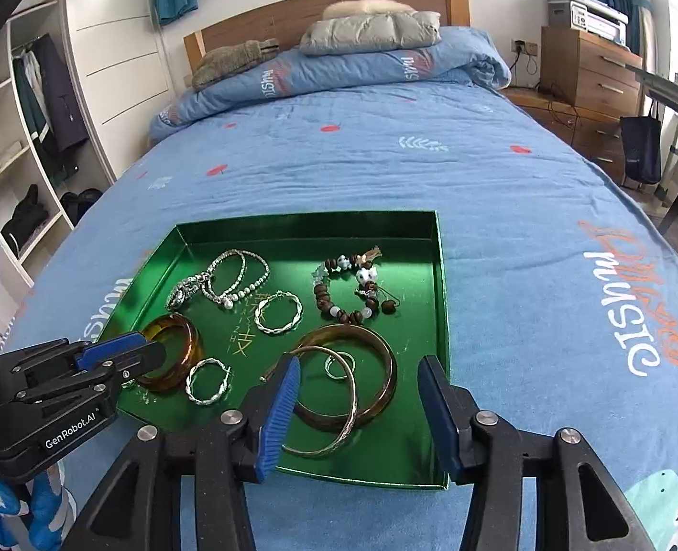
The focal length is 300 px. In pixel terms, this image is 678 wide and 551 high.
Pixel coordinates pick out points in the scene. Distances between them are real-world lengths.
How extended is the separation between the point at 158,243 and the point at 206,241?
11.1 cm

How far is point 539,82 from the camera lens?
112.0 centimetres

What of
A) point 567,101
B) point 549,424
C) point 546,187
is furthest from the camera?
point 567,101

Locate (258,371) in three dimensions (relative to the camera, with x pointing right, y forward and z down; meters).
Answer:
(-0.059, 0.201, 0.069)

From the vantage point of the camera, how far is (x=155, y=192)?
526 mm

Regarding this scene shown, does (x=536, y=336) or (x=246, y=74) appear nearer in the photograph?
(x=536, y=336)

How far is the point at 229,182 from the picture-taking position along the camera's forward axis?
45.8 centimetres

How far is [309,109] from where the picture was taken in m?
0.746

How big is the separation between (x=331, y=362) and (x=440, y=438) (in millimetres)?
125

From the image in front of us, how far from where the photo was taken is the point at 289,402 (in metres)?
0.098

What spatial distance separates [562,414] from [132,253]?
526 mm

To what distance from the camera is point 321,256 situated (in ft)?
0.900

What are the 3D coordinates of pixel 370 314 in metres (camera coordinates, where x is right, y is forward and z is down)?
(0.023, 0.213, 0.028)

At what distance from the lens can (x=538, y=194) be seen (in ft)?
1.006

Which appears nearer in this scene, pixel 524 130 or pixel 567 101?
pixel 524 130

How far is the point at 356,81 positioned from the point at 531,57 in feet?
3.663

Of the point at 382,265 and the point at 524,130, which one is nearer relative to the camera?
the point at 382,265

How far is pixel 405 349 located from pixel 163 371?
0.645 ft

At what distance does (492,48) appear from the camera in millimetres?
871

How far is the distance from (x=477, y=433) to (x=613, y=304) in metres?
0.231

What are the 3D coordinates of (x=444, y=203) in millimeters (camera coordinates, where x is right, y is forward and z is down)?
(120, 317, -84)

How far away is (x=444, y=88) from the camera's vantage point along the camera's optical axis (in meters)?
0.839

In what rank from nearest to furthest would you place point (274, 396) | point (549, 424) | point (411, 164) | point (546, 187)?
point (274, 396), point (549, 424), point (546, 187), point (411, 164)
